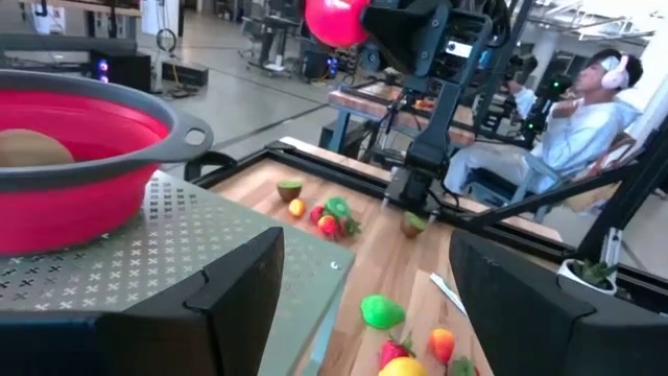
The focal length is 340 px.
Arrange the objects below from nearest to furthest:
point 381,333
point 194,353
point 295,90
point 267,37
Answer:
point 194,353, point 381,333, point 295,90, point 267,37

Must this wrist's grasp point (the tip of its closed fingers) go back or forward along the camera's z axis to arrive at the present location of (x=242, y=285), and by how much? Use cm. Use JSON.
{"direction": "back", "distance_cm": 3.8}

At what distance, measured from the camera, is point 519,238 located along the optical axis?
0.723 metres

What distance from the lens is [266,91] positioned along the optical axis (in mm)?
5076

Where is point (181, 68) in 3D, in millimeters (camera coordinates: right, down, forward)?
(-2015, -1588, 4362)

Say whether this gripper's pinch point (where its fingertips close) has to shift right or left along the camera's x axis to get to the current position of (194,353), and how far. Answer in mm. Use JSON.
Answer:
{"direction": "left", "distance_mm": 33}

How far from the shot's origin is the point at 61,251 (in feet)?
0.750

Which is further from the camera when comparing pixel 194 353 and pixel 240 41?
pixel 240 41

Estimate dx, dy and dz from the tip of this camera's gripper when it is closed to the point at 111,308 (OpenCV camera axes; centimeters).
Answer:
(-14.4, 5.1, 9.0)

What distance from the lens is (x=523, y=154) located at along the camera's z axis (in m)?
1.836

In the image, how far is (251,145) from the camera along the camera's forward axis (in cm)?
319.6

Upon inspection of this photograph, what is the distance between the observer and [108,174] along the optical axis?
0.198m

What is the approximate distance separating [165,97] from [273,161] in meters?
3.712

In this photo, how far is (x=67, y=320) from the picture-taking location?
0.035 m

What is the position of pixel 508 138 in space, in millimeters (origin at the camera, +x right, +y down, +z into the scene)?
(956, -289, 1859)

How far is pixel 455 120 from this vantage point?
181.5 centimetres

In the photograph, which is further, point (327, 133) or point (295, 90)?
point (295, 90)

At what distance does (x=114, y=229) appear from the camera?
10.22 inches

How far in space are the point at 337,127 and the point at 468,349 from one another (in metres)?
1.555

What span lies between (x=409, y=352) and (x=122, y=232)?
31.3 centimetres

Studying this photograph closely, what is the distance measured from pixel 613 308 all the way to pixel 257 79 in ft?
18.923

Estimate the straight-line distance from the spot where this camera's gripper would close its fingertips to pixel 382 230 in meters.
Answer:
0.555

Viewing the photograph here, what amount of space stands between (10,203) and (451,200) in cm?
80.8

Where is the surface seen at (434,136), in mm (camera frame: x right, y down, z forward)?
(201, -110, 687)

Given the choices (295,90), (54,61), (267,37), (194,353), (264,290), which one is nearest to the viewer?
(194,353)

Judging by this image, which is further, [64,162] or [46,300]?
[64,162]

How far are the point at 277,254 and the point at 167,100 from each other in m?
4.287
